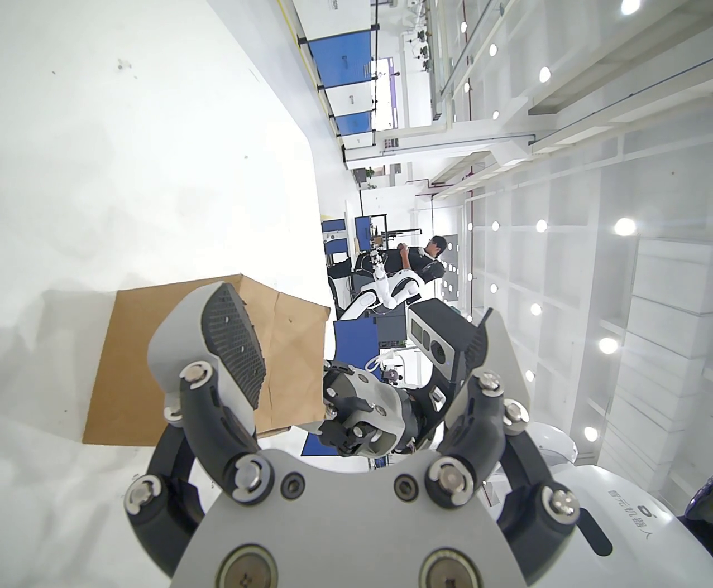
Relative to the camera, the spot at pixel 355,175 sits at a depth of 6523 millimetres.
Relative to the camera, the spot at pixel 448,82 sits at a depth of 5326 millimetres.
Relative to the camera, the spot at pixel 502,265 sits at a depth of 5933 millimetres.
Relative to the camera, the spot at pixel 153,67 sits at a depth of 180 millimetres.
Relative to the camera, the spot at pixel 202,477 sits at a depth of 195 millimetres.
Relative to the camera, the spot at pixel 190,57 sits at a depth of 225 millimetres.
